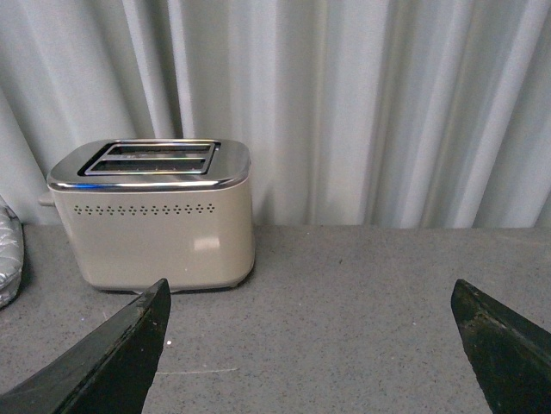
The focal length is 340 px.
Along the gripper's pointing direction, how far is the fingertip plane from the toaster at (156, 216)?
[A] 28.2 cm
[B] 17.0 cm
A
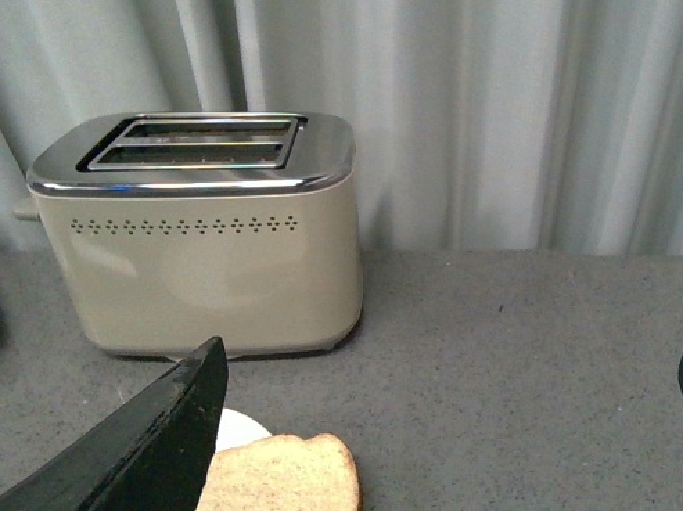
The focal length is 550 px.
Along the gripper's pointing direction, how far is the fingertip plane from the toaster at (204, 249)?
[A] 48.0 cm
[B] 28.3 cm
B
